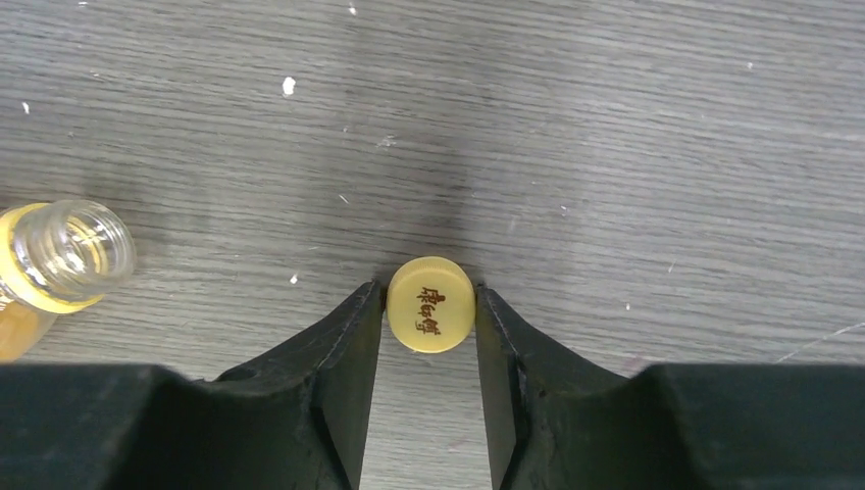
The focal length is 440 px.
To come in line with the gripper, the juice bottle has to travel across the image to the right.
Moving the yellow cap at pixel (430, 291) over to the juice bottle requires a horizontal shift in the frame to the left.
